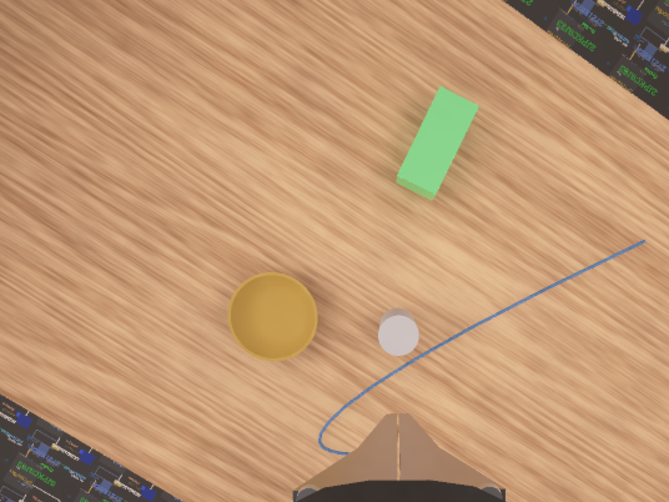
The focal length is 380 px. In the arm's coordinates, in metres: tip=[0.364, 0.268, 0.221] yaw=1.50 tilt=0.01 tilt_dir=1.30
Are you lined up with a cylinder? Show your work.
Cylinder: pixel (398, 332)
Where the gripper would land: (394, 334)
Error right in the image ≈ 0.004 m
Error up in the image ≈ 0.002 m
Image right, in the arm's axes = (cos(yaw), sin(yaw)) = (cos(1.50), sin(1.50)) = (0.071, 0.997)
Image up, in the arm's axes = (-sin(yaw), cos(yaw)) = (-0.997, 0.071)
Move = error right × image right + error up × image up = 0.004 × (0.071, 0.997) + 0.002 × (-0.997, 0.071) = (-0.002, 0.004) m
Goal = tip + move = (0.364, 0.268) + (-0.002, 0.004) = (0.362, 0.272) m
Length of the move = √((-0.002)² + 0.004²) = 0.004 m
Lined up (within 0.02 m)? 0.004 < 0.02, so yes
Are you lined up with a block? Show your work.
Block: pixel (436, 142)
Where the gripper would land: (394, 334)
Error right in the image ≈ 0.041 m
Error up in the image ≈ 0.172 m
Image right, in the arm's axes = (cos(yaw), sin(yaw)) = (cos(1.50), sin(1.50)) = (0.071, 0.997)
Image up, in the arm's axes = (-sin(yaw), cos(yaw)) = (-0.997, 0.071)
Move = error right × image right + error up × image up = 0.041 × (0.071, 0.997) + 0.172 × (-0.997, 0.071) = (-0.169, 0.053) m
Goal = tip + move = (0.364, 0.268) + (-0.169, 0.053) = (0.195, 0.321) m
Length of the move = √((-0.169)² + 0.053²) = 0.177 m
Lined up (within 0.02 m)? 0.177 ≥ 0.02, so no
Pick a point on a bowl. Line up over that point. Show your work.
Bowl: pixel (272, 316)
Where the gripper would land: (394, 334)
Error right in the image ≈ -0.124 m
Error up in the image ≈ 0.011 m
Image right, in the arm's axes = (cos(yaw), sin(yaw)) = (cos(1.50), sin(1.50)) = (0.071, 0.997)
Image up, in the arm's axes = (-sin(yaw), cos(yaw)) = (-0.997, 0.071)
Move = error right × image right + error up × image up = -0.124 × (0.071, 0.997) + 0.011 × (-0.997, 0.071) = (-0.020, -0.123) m
Goal = tip + move = (0.364, 0.268) + (-0.020, -0.123) = (0.344, 0.145) m
Length of the move = √((-0.020)² + (-0.123)²) = 0.125 m
Already lined up (within 0.02 m)? 0.125 ≥ 0.02, so no
